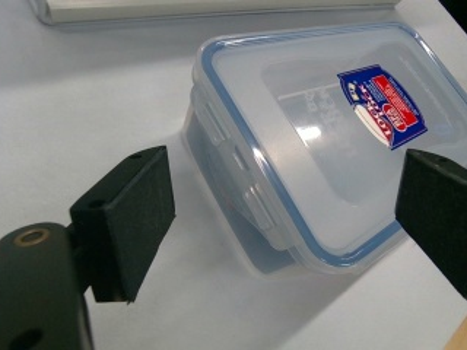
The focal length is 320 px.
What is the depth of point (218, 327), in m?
0.161
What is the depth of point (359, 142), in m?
0.161
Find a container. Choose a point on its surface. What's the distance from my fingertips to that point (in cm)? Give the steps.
Where the fingertips would meet: at (292, 193), depth: about 11.2 cm
Container: at (318, 98), depth: about 16.3 cm
Ahead = object depth - fingertip depth = 16.3 - 11.2 = 5.1 cm
Right of the fingertips: about 1.8 cm
Down from the fingertips: about -4.6 cm
Distance = sqrt(ahead^2 + right^2 + down^2) = sqrt(5.1^2 + 1.8^2 + (-4.6)^2) = 7.1 cm
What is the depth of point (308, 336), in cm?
17.6
